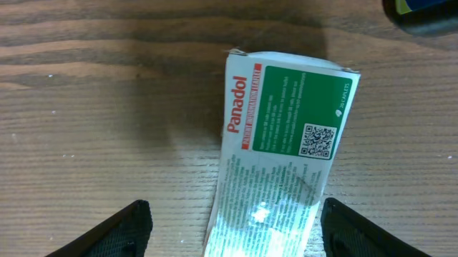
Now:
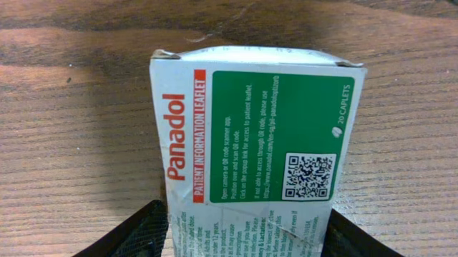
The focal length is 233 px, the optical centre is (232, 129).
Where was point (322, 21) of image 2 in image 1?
[315, 40]
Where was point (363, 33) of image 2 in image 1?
[344, 49]
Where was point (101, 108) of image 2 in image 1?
[158, 96]
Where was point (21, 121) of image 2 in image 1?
[101, 103]
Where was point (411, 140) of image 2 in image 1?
[382, 128]
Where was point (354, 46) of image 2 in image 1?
[338, 58]
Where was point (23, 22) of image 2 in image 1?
[113, 36]
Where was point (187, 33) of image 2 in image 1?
[222, 46]
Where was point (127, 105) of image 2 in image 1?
[176, 94]
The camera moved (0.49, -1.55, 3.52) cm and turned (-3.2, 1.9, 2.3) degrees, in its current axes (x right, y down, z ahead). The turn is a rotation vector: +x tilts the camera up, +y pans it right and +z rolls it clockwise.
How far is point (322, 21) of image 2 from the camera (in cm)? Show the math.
Match in image 1: (315, 40)
Lens distortion: small
Corrected for the turn = (315, 40) rotated by (3.2, -1.9, -2.3) degrees = (304, 23)
Disparity in x = 304 - 322 = -18 px
Pixels from centre = 304 - 232 = 72 px
Depth = (focal length * move right - pixels from centre * move ahead) / disparity = (233 * 0.49 - 72 * 3.52) / (-18) = (114.17 - 253.44) / (-18) = -139.27 / (-18) = 7.7 cm
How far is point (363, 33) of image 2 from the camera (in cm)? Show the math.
Match in image 1: (344, 49)
Lens distortion: small
Corrected for the turn = (344, 49) rotated by (3.2, -1.9, -2.3) degrees = (333, 31)
Disparity in x = 333 - 363 = -30 px
Pixels from centre = 333 - 232 = 101 px
Depth = (focal length * move right - pixels from centre * move ahead) / disparity = (233 * 0.49 - 101 * 3.52) / (-30) = (114.17 - 355.52) / (-30) = -241.35 / (-30) = 8.0 cm
